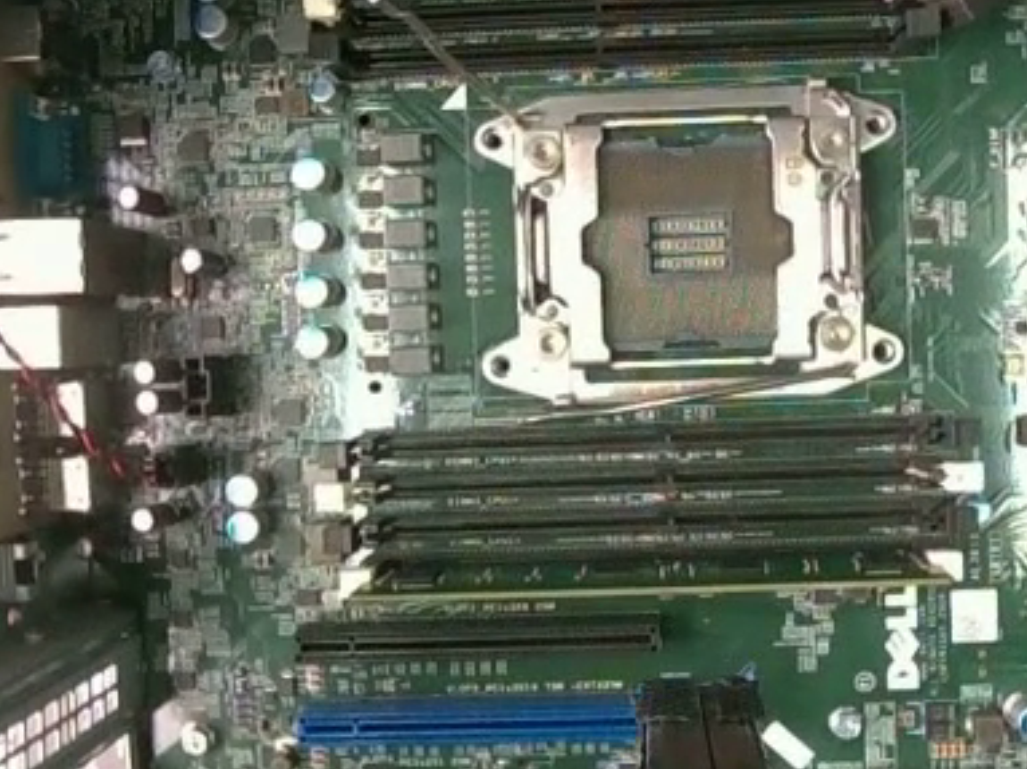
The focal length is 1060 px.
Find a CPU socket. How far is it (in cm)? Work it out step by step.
Location: (693, 215)
Opposite edges: (516, 251), (859, 237)
Span in pixels = √((859 − 516)² + (251 − 237)²) = 343 px
True span ≈ 8.4 cm
Distance from the camera = focal length × true span / span in pixels = 1060 × 8.4 / 343 = 26.0 cm
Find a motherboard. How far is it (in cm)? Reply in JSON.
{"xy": [626, 304], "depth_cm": 26.1}
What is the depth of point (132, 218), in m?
0.266
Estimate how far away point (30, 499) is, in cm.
25.2
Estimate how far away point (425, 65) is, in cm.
26.2
